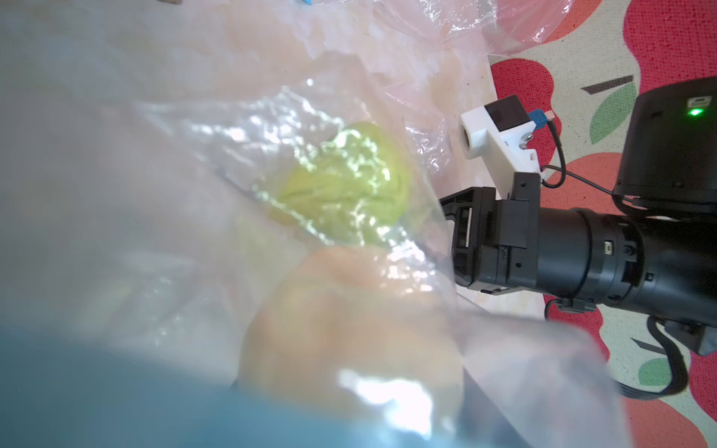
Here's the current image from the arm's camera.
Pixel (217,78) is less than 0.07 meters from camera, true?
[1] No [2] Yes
[1]
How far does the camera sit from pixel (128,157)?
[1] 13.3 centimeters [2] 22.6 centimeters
[1]
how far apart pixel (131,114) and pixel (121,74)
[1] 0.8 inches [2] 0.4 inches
[1]
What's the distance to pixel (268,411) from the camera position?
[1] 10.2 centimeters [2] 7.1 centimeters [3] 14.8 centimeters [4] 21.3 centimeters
[2]
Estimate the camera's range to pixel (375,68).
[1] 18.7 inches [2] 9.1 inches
[2]
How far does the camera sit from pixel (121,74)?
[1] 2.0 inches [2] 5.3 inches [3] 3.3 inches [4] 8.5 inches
[2]
